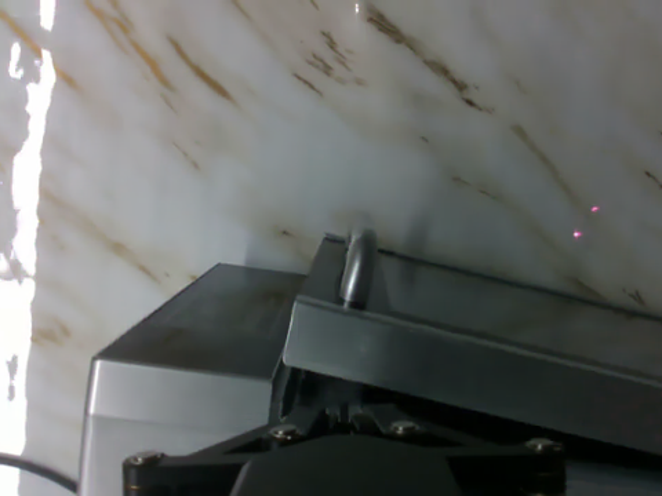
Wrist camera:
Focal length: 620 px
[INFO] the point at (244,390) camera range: 27.5 centimetres
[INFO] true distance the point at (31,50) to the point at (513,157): 40.1 centimetres
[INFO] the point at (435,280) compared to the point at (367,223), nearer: the point at (435,280)
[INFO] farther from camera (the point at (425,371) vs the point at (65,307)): the point at (65,307)
